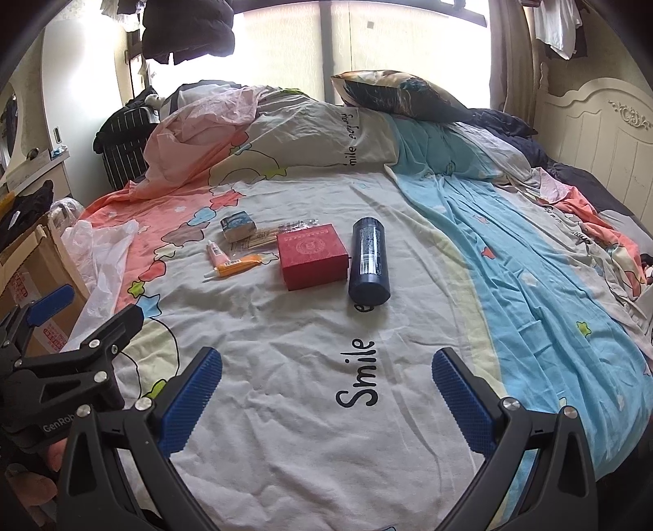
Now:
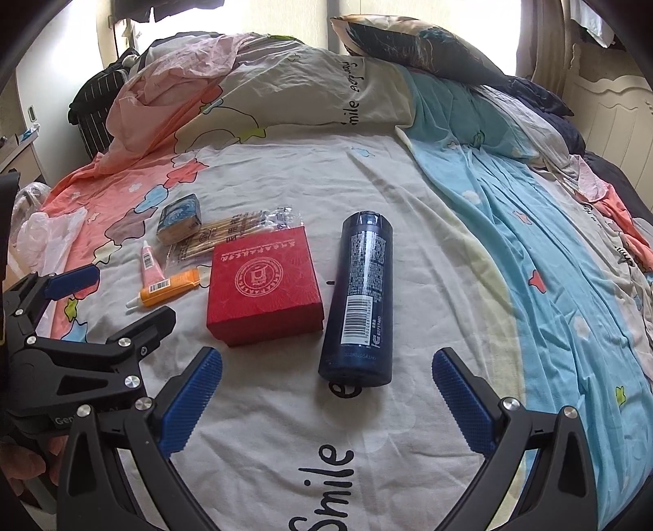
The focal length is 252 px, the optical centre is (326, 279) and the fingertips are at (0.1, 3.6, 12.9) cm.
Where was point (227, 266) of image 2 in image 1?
[289, 243]
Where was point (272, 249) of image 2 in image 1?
[315, 234]
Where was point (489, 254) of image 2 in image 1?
[449, 238]
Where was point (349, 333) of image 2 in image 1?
[364, 269]
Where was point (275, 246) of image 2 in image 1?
[317, 233]
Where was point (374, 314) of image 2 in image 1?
[377, 261]
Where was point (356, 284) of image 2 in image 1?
[366, 249]
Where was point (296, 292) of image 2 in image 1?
[333, 250]
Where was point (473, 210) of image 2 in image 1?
[440, 216]
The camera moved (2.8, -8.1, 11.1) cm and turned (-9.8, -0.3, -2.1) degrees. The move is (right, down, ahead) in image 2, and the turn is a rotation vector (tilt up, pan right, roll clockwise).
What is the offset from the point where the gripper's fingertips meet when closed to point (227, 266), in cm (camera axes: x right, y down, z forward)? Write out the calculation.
Match in image 1: (289, 243)
Lens distortion: small
With the camera's turn undone = (289, 243) rotated by (9.8, 0.3, 2.1) degrees = (291, 196)
Parallax in y = 196 - 266 = -70 px
Pixels from centre = 196 - 279 = -83 px
Depth = (focal length · move down - pixels from centre · move ahead) / parallax = (252 · (-8.1) - (-83) · 11.1) / (-70) = (-2041.2 - (-921.3)) / (-70) = -1119.9 / (-70) = 16.0 cm
Right of the camera ≈ -6.7 cm
Down from the camera ≈ -0.8 cm
From the fingertips = (right, down, depth) - fingertips = (-6.7, -0.8, 16.0) - (0.1, 3.6, 12.9) = (-6.8, -4.4, 3.1) cm
Would the fingertips close on that exact spot? no
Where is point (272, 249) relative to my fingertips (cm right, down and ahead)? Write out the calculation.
Match in image 1: (315, 234)
Lens distortion: small
With the camera's turn undone = (315, 234) rotated by (9.8, 0.3, 2.1) degrees = (318, 187)
Parallax in y = 187 - 249 = -62 px
Pixels from centre = 187 - 279 = -92 px
Depth = (focal length · move down - pixels from centre · move ahead) / parallax = (252 · (-8.1) - (-92) · 11.1) / (-62) = (-2041.2 - (-1021.2)) / (-62) = -1020 / (-62) = 16.5 cm
Right of the camera = (x - centre x) · depth / focal length = (272 - 326) · 16.5 / 252 = -3.5 cm
Down from the camera = (y - centre y) · depth / focal length = (249 - 279) · 16.5 / 252 = -2.0 cm
From the fingertips = (right, down, depth) - fingertips = (-3.5, -2.0, 16.5) - (0.1, 3.6, 12.9) = (-3.6, -5.6, 3.6) cm
Would the fingertips close on that exact spot? no
